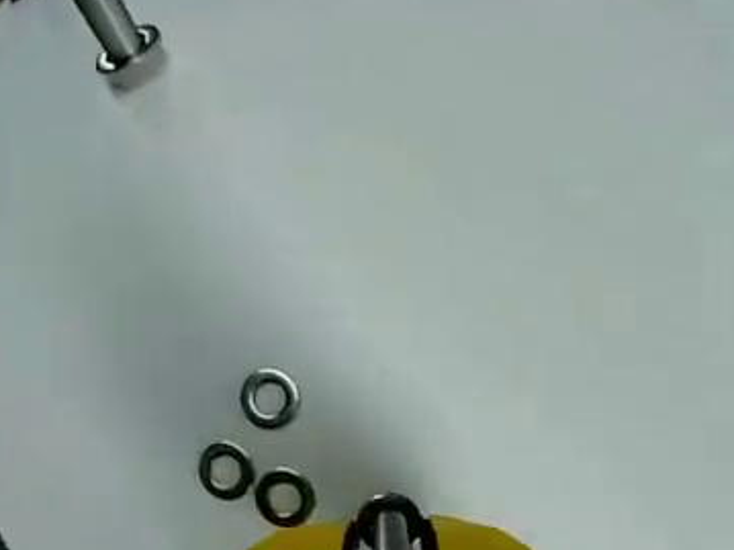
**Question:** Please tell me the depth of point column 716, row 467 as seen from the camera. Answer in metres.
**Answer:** About 0.12 m

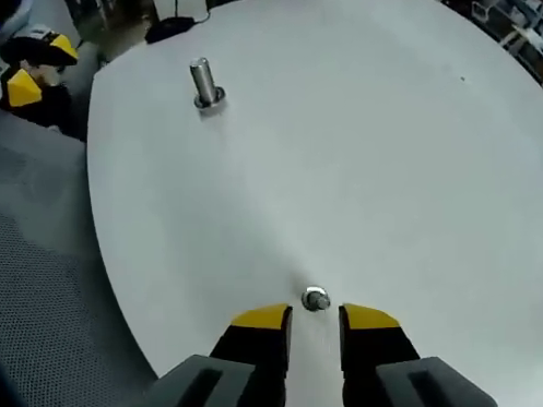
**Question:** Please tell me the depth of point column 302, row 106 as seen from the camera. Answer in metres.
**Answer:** About 0.24 m

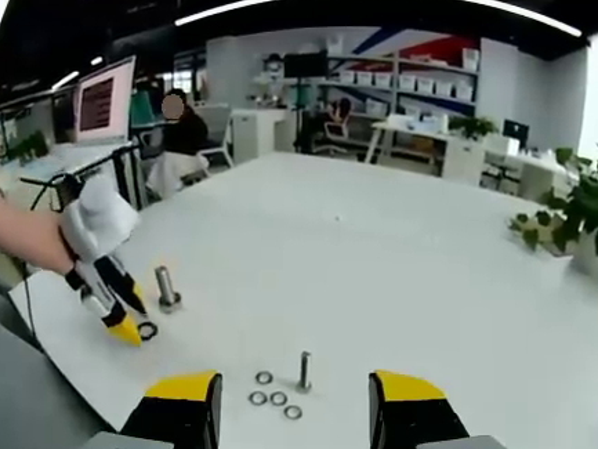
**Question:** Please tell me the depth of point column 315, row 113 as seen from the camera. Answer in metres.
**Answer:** About 4.39 m

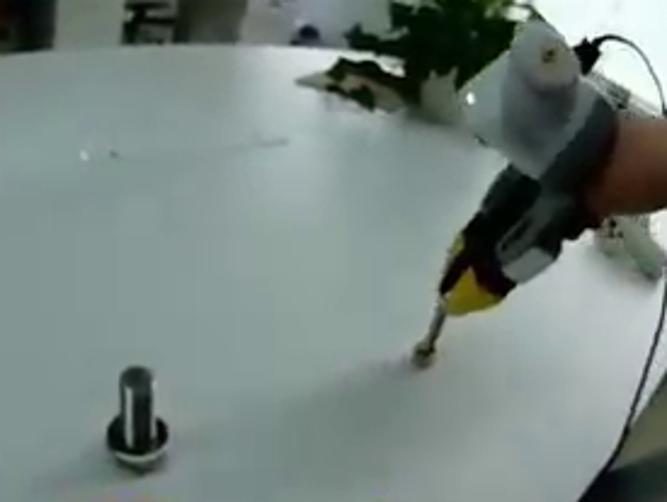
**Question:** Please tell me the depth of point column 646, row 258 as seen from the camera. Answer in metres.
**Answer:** About 0.72 m

